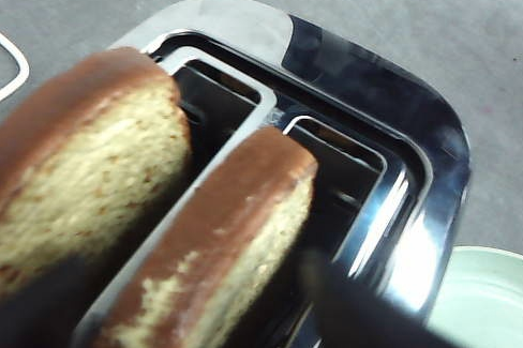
How far ahead of your fingertips is the plate seen at column 492, row 302, counting only the way the gripper faces?
Answer: Along the gripper's pointing direction, the plate seen at column 492, row 302 lies ahead of the fingertips by 18.3 centimeters.
How far ahead of your fingertips is the toaster seen at column 380, row 104, counting only the way the gripper faces?
Answer: Along the gripper's pointing direction, the toaster seen at column 380, row 104 lies ahead of the fingertips by 8.7 centimeters.
Relative to my gripper, is the plate seen at column 492, row 302 on the left or the right?
Answer: Aligning the TCP with the plate seen at column 492, row 302 requires a shift to the right.
How far are the gripper fingertips from the bread seen at column 221, row 266?
Answer: Measured at the fingertips, my distance to the bread seen at column 221, row 266 is 1.6 centimeters.
The toaster seen at column 380, row 104: left or right of the hand?
Answer: With respect to the fingers, the toaster seen at column 380, row 104 is located on the right.
